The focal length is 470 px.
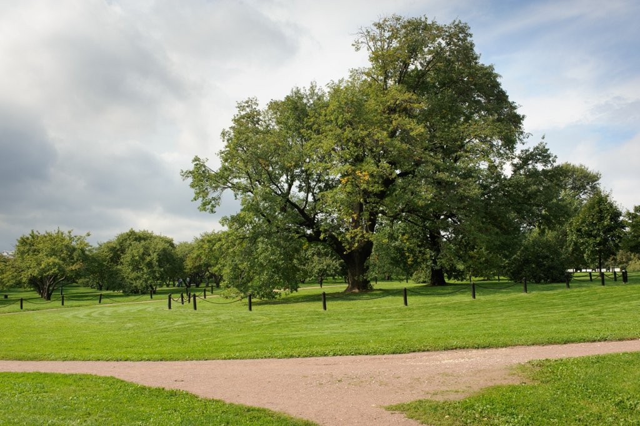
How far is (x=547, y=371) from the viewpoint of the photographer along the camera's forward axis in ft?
29.7

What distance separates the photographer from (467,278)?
164 ft

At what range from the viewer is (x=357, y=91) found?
31.4 metres

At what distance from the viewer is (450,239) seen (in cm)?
3158

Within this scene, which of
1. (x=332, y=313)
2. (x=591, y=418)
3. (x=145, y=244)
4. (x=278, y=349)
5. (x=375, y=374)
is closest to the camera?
(x=591, y=418)

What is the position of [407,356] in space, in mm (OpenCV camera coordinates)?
(2126, 3480, 11391)

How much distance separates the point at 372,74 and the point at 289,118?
6.70m

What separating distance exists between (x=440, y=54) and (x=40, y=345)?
28519 millimetres

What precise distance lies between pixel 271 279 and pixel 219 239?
5.17m

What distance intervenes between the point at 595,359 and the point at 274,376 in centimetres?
665

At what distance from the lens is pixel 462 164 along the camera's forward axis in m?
27.8

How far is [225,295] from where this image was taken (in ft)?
101

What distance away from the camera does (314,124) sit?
32.1 m

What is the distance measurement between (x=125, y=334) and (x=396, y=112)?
69.2 feet

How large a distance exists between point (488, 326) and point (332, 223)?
1736 centimetres

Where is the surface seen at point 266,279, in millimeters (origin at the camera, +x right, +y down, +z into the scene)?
(-3287, 4113, 28938)

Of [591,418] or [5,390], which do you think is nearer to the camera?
[591,418]

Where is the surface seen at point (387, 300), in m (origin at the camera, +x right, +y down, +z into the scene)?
(3.83, 4.95, 26.59)

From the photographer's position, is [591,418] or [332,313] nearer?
[591,418]

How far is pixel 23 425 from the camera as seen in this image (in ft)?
22.4

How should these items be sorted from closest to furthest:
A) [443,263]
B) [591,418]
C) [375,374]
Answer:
[591,418] → [375,374] → [443,263]

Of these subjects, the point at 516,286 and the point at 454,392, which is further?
the point at 516,286

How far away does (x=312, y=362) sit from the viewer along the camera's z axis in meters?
11.4
